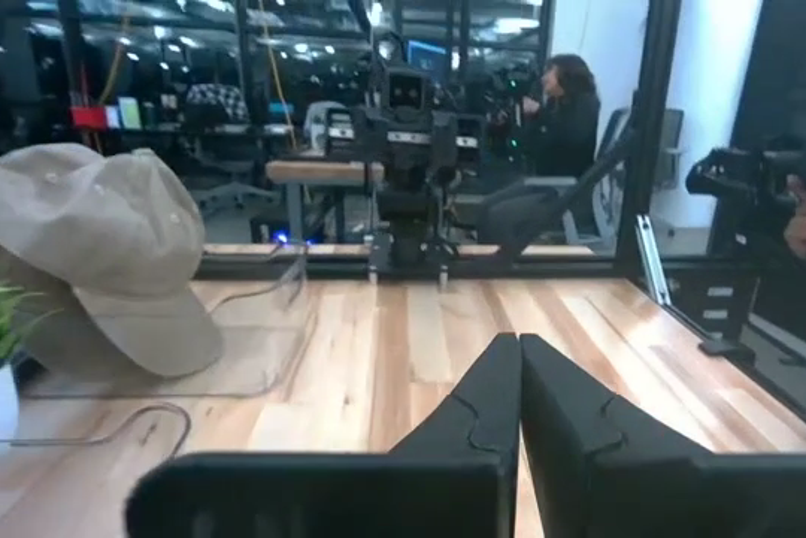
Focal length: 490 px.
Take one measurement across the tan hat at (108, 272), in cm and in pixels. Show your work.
True span ≈ 18.7 cm
Edge pixels: (106, 159), (110, 373)
Apparent span = √((110 − 106)² + (373 − 159)²) = 214 px
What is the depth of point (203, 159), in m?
4.514
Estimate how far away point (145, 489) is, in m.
0.035
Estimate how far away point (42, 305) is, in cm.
37.5
